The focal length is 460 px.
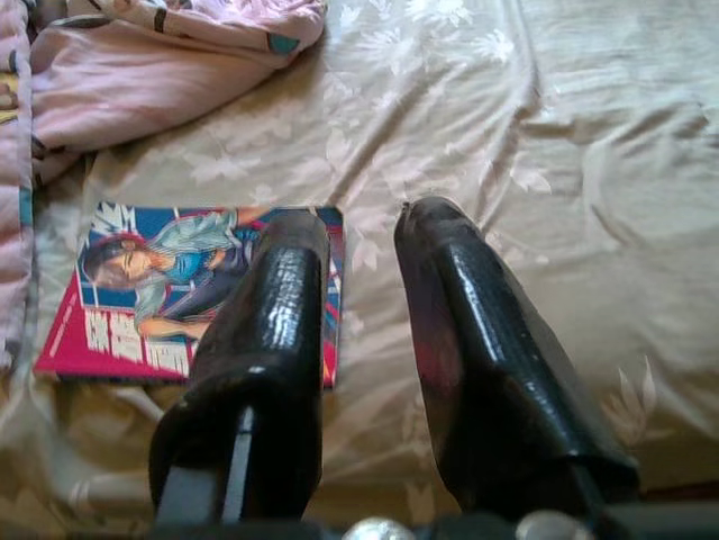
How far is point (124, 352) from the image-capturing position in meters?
0.318

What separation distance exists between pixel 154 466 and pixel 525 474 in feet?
0.185

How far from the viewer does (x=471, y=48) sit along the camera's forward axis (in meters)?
0.513

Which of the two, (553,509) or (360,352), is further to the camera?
(360,352)

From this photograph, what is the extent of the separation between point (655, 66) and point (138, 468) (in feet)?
2.051

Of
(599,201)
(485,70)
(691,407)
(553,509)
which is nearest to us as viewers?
(553,509)

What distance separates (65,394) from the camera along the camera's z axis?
0.313m

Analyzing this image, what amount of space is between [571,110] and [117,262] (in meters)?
0.450

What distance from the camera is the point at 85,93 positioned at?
409mm

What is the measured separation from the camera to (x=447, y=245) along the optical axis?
7.7cm

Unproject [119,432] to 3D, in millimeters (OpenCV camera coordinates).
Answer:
(-161, 114, 306)

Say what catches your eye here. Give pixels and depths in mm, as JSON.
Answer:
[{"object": "magazine", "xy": [170, 286], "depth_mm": 347}]

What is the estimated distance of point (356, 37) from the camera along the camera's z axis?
1.727 ft

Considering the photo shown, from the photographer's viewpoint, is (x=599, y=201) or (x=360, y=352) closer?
(x=360, y=352)

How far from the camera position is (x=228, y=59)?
45.0 centimetres

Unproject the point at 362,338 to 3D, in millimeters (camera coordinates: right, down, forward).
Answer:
(5, 54, 334)

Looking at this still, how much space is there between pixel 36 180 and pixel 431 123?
14.32 inches

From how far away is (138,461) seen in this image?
1.002 ft
